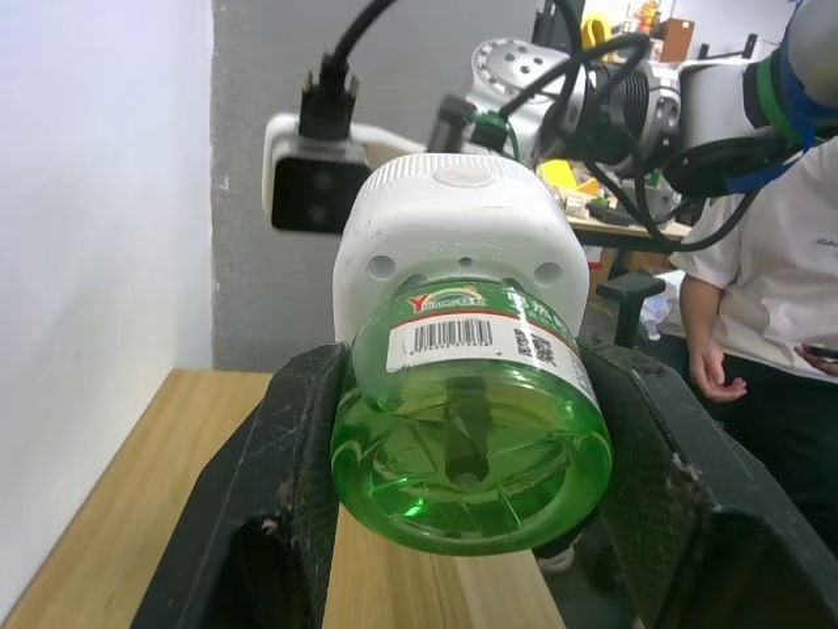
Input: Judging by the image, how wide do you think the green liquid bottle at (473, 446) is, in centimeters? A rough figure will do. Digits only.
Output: 4
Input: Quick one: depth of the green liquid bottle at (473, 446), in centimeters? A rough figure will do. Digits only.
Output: 7
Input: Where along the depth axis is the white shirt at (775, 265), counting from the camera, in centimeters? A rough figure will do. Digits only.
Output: 92
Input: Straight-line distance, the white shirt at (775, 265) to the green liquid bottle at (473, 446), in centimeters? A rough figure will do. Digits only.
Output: 107
